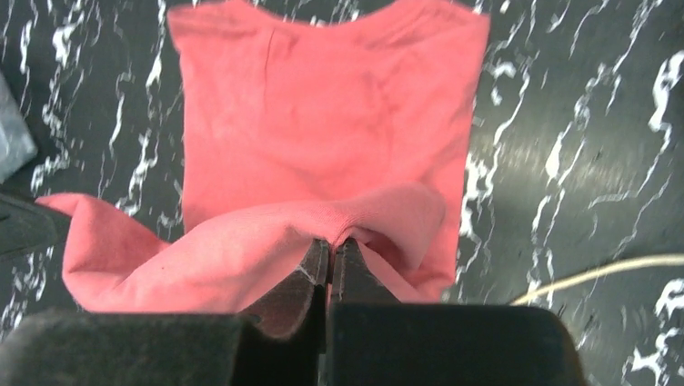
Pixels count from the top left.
- point [501, 71] distance from lens (mm): 296
- point [323, 14] z-depth (mm): 338
- point [361, 86] camera depth (mm): 326
- depth excess of point [196, 54] over point [507, 210] (mm): 69
